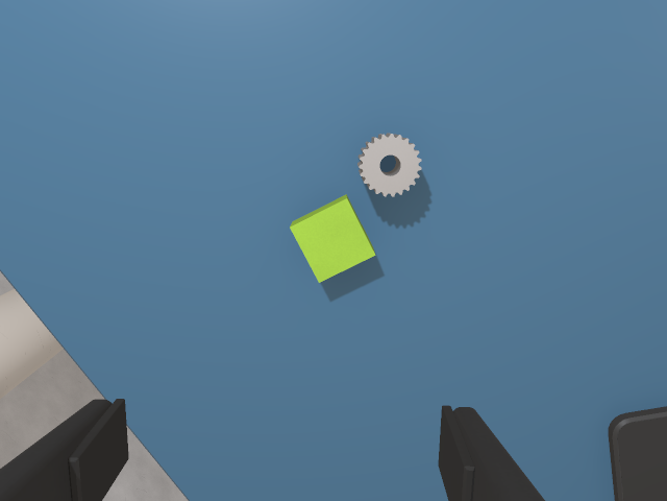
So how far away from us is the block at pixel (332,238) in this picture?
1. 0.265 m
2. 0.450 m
1. 0.265 m
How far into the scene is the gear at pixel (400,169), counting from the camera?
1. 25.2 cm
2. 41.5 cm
1. 25.2 cm
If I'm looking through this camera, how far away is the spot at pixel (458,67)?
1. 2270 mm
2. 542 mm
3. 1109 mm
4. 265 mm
4. 265 mm
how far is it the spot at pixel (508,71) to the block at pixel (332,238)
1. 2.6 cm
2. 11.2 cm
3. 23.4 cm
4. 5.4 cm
2. 11.2 cm
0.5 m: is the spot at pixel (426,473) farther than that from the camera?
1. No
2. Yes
1. No
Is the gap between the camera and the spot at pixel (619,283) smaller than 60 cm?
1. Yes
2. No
1. Yes
